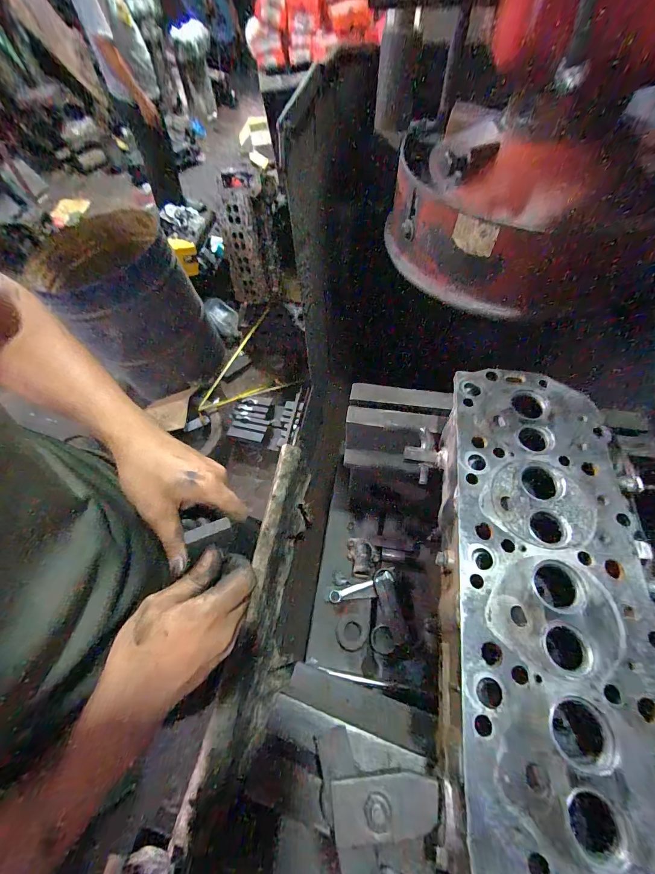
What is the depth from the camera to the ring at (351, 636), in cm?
66.8
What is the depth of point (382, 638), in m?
0.65
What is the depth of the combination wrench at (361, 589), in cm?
71.4
